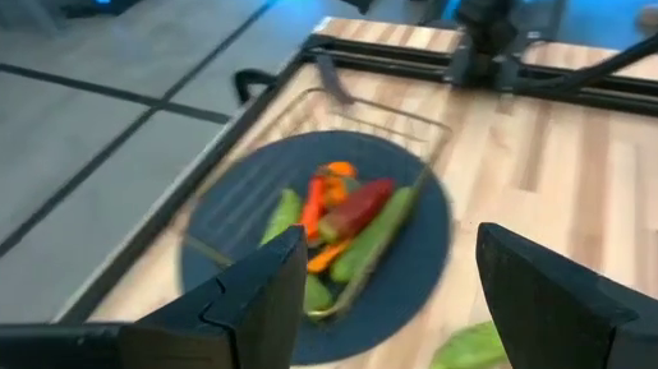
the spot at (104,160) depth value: 208 centimetres
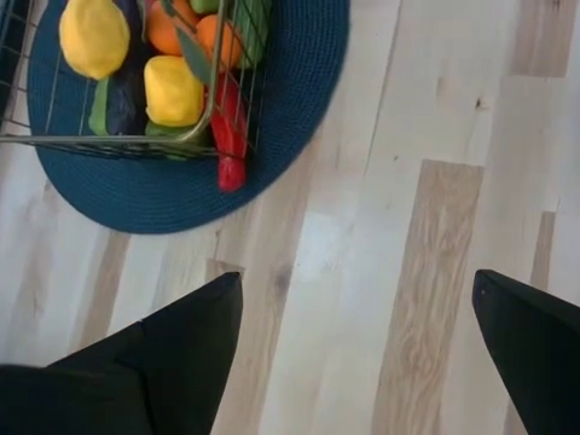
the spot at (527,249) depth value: 27 centimetres
